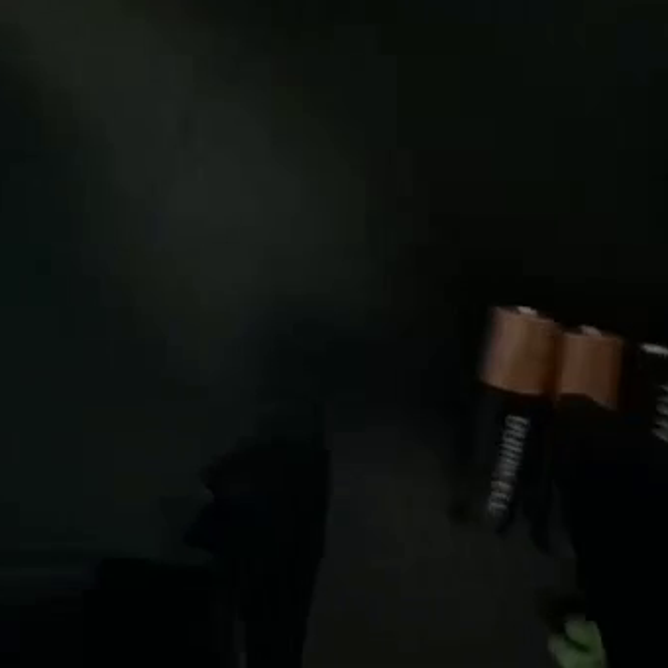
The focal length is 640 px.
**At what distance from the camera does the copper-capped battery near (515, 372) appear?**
5 in.

